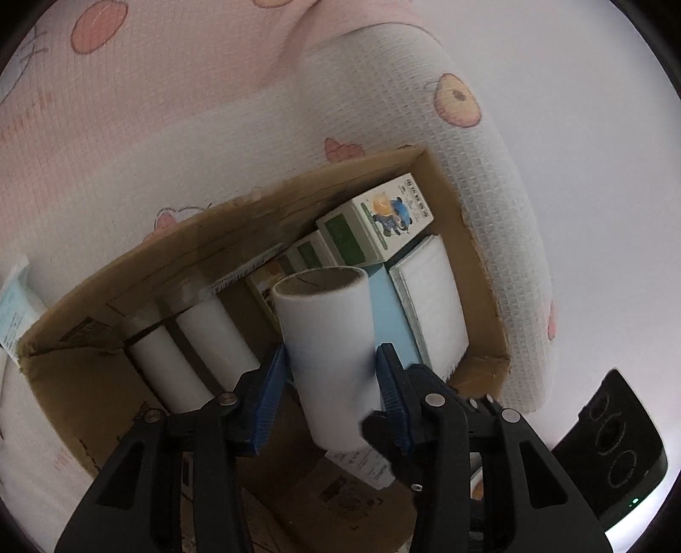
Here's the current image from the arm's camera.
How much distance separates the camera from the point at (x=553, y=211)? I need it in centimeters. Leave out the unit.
25

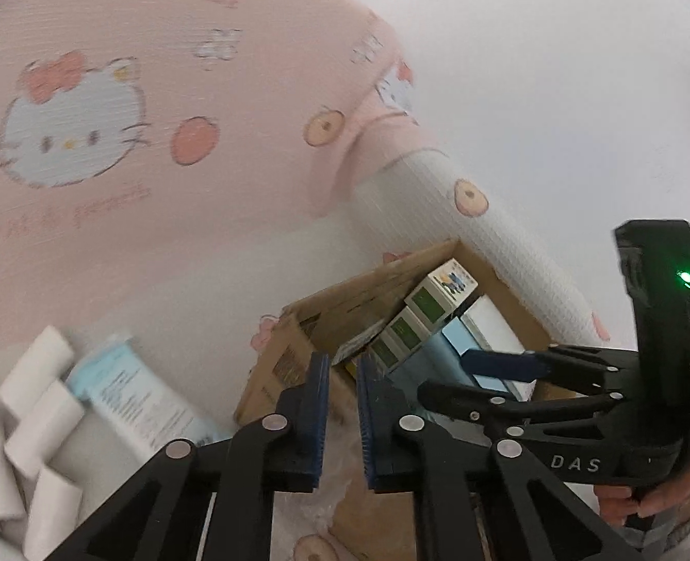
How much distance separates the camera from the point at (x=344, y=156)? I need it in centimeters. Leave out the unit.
48

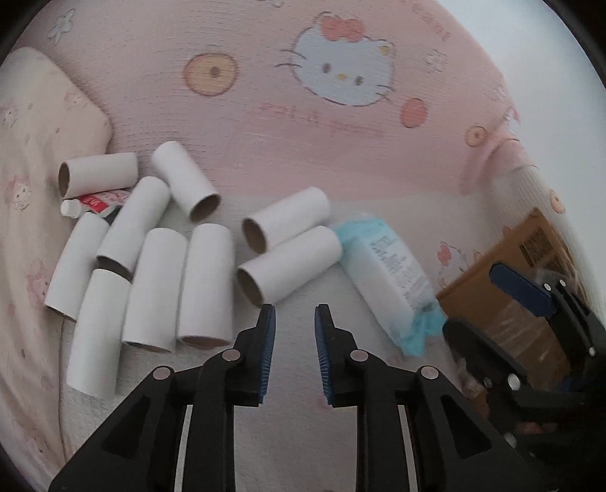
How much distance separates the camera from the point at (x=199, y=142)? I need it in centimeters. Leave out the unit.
27

